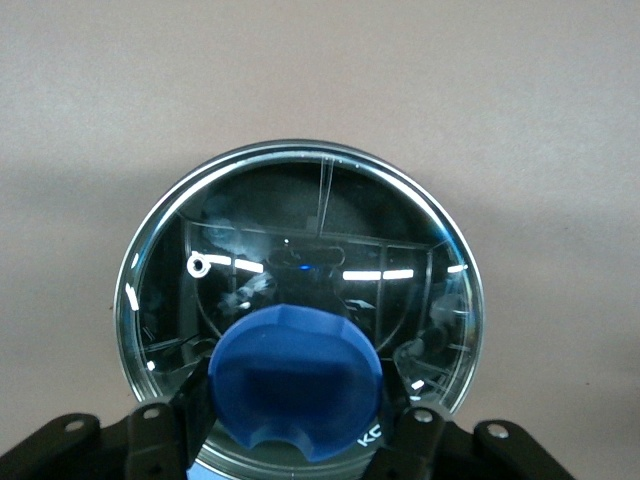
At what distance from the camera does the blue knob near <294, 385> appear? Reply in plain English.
Depth: 5.4 inches.
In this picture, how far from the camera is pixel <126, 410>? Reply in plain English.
About 11.2 inches.
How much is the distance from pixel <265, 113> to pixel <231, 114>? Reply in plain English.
About 0.8 inches, straight-line.
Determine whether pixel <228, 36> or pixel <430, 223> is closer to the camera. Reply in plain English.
That would be pixel <430, 223>.
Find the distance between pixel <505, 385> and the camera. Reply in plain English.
Depth: 11.0 inches.
